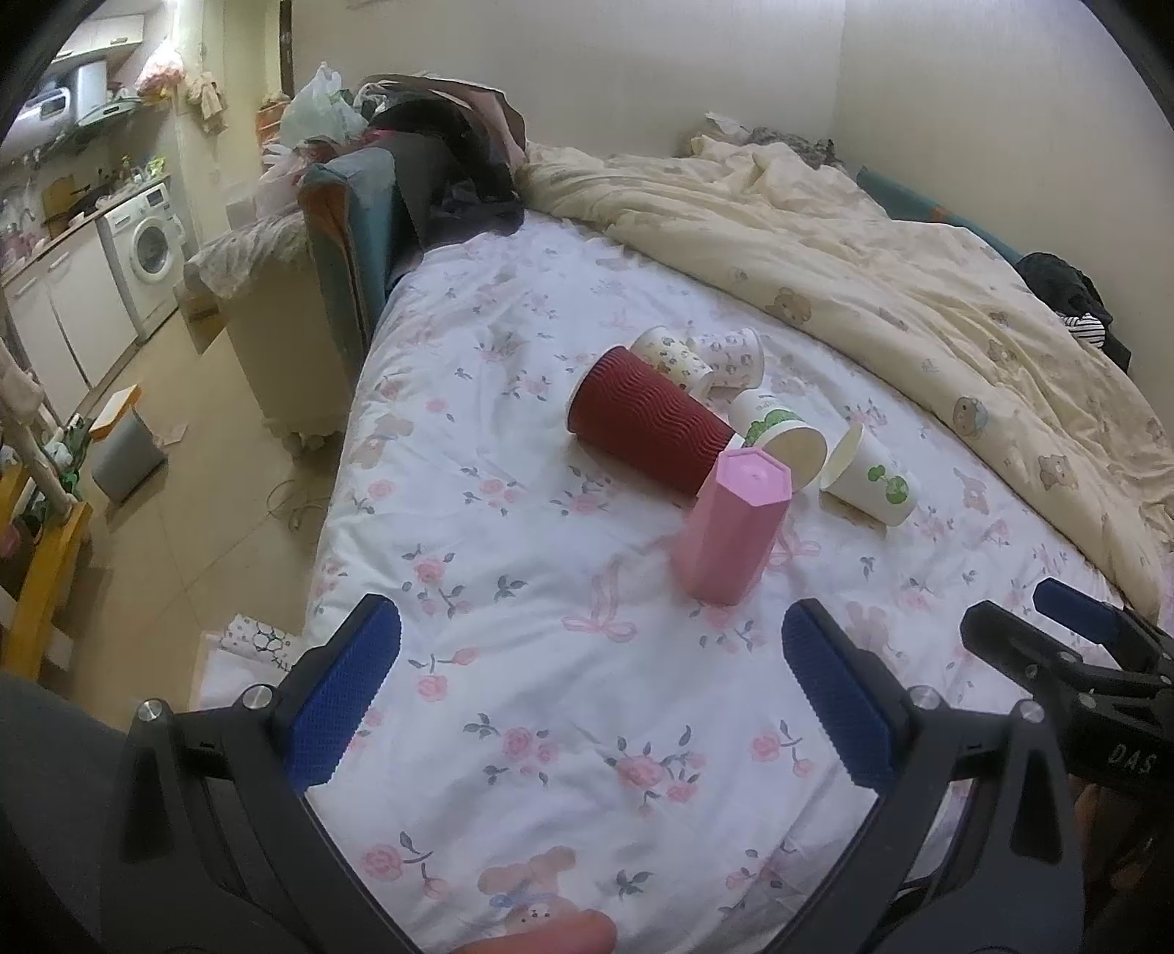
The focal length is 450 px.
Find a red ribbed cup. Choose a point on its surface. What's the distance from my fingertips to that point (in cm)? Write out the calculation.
Where the fingertips would meet: at (588, 589), depth ≈ 13.1 cm
Red ribbed cup: at (625, 409), depth ≈ 33.8 cm
Ahead = object depth − fingertip depth = 33.8 − 13.1 = 20.7 cm
Right of the fingertips ≈ 2.7 cm
Down from the fingertips ≈ -8.2 cm
Total distance = √(ahead² + right² + down²) = √(20.7² + 2.7² + (-8.2)²) = 22.4 cm
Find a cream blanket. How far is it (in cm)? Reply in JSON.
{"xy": [919, 303], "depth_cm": 58.6}
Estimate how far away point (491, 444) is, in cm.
38.2
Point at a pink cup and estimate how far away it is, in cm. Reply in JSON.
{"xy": [727, 538], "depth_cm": 26.5}
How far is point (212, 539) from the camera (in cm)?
80.5
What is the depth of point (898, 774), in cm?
4.9
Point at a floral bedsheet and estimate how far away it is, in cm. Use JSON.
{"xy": [572, 733], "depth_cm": 22.6}
